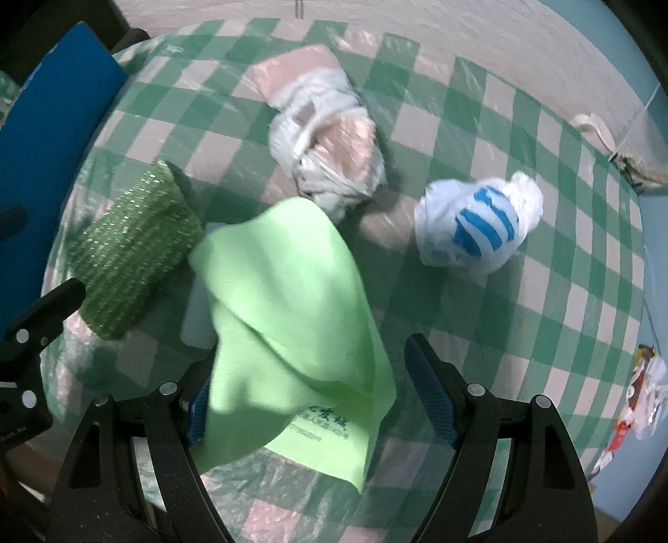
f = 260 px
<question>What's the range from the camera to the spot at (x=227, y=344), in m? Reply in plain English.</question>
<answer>The camera is 0.078 metres from the spot at (x=227, y=344).</answer>
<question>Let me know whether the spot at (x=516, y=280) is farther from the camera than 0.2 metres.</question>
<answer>nope</answer>
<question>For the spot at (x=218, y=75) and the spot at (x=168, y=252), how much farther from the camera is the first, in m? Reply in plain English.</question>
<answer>0.022 metres, approximately.</answer>
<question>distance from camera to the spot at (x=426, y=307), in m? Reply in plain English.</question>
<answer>Maybe 0.139 metres.</answer>
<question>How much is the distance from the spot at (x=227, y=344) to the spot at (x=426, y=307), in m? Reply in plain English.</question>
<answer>Straight line: 0.109 metres.</answer>
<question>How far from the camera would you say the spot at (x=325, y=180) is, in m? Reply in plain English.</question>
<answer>I'd estimate 0.110 metres.</answer>
